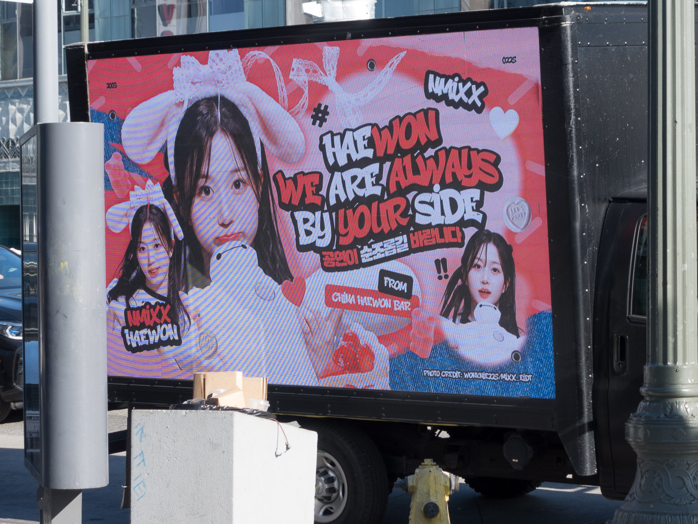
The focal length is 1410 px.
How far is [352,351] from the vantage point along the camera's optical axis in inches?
349

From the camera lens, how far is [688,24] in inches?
270

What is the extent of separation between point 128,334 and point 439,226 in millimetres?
2548

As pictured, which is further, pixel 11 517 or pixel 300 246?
pixel 11 517

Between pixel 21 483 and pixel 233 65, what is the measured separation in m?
4.74

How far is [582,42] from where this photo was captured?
814 centimetres

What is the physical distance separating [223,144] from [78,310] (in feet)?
5.65

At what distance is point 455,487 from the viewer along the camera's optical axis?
27.5 feet

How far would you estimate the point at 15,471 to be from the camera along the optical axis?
12.8m

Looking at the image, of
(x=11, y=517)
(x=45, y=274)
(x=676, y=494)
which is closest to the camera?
(x=676, y=494)

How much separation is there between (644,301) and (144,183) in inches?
143

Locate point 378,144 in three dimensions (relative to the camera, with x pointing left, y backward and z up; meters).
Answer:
(-0.18, -8.75, 0.73)

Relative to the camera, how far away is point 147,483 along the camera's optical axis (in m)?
6.91

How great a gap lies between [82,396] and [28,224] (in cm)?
128

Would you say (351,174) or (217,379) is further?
(351,174)

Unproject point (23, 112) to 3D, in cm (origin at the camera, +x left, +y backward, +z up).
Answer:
(784, -3441, 359)

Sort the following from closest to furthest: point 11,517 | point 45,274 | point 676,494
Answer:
point 676,494
point 45,274
point 11,517

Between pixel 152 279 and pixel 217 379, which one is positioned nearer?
pixel 217 379

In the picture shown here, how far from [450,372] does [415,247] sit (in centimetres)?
80

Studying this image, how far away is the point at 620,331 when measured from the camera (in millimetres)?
8061

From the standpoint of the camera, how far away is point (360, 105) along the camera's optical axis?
8.82 m

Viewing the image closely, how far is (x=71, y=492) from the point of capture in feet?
27.8

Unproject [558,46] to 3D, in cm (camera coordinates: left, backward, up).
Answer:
(-120, -804, 123)
